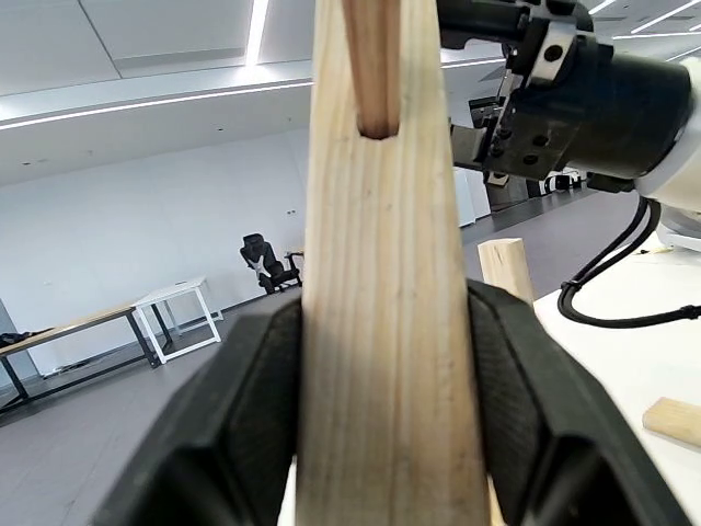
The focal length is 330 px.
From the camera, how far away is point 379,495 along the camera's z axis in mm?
68

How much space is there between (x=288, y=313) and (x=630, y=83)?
0.566 feet

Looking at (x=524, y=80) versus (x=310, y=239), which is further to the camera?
(x=524, y=80)

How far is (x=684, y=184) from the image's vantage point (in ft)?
0.50

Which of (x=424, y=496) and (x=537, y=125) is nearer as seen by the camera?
(x=424, y=496)

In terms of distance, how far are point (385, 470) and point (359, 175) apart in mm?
70

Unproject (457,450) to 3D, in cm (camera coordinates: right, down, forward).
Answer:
(1.8, 3.5, 6.8)

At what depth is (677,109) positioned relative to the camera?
142 mm

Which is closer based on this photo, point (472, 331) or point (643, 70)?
point (472, 331)

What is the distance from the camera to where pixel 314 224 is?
0.09m

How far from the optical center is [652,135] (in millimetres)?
147

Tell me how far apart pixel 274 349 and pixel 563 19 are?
0.16 m

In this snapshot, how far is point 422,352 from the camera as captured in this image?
73 mm

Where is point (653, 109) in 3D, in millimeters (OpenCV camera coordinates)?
(124, -74, 142)

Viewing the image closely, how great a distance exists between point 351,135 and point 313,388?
0.07 metres

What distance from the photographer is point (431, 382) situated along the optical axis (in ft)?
0.23

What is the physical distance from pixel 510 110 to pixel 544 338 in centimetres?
11.7

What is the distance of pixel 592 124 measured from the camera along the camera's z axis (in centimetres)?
14.5

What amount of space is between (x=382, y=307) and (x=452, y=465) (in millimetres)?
36

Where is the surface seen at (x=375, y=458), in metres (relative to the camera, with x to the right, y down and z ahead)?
(0.002, 0.037, 0.069)

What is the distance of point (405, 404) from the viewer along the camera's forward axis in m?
0.07
